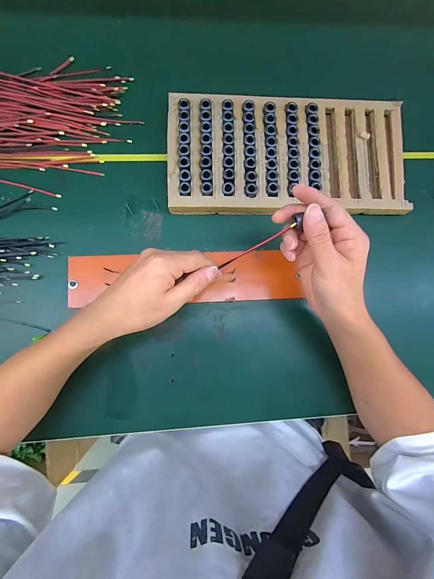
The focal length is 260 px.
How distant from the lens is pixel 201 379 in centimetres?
37.8

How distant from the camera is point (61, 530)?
0.697ft

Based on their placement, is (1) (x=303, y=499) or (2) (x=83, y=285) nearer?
(1) (x=303, y=499)

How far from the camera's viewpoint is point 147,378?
0.366m

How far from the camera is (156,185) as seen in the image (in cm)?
39.1

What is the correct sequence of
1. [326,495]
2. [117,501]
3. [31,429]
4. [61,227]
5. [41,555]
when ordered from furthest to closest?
[61,227]
[31,429]
[326,495]
[117,501]
[41,555]

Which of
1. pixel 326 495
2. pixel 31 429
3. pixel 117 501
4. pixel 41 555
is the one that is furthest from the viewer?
pixel 31 429

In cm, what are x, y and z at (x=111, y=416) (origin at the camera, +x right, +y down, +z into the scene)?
(-14.3, 17.1, 35.7)

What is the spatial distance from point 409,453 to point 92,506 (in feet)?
1.116

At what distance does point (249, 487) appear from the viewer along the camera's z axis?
271mm

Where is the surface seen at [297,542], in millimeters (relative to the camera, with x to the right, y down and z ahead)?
(62, 195, 204)

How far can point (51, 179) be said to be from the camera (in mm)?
384

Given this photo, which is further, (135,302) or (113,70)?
(113,70)

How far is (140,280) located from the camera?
0.261m

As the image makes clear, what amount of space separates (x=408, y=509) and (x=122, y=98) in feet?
2.009

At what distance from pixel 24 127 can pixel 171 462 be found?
491 mm

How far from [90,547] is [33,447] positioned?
95.2 centimetres

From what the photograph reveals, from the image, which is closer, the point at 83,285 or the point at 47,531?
the point at 47,531

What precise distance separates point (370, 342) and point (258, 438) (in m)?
0.198

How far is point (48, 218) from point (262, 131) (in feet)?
1.091

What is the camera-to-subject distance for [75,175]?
0.387 metres

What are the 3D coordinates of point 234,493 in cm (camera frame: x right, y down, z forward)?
(1.8, 20.1, 26.0)

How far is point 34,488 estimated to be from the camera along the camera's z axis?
272 mm
